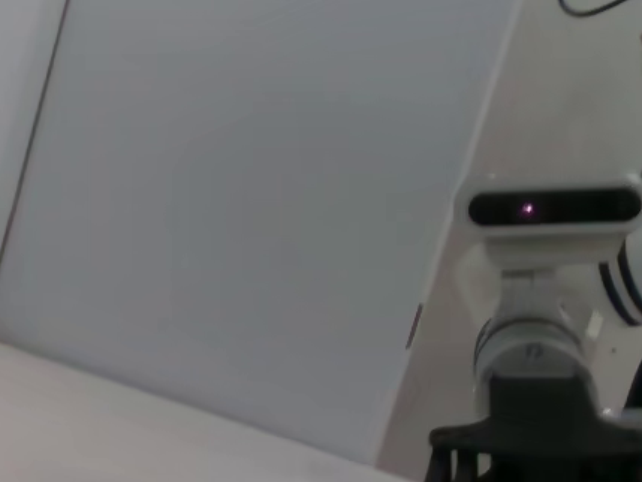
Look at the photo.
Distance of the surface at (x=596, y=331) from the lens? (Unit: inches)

69.3 in from the camera.

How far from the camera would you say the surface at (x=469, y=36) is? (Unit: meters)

Close to 0.790 m.

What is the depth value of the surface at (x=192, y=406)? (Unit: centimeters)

84.9 cm or so.

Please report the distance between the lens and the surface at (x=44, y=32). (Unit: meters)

About 0.814 m.

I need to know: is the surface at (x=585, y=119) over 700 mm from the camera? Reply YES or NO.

YES.

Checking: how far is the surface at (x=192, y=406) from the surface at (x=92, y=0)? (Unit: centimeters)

Close to 38.0 cm.

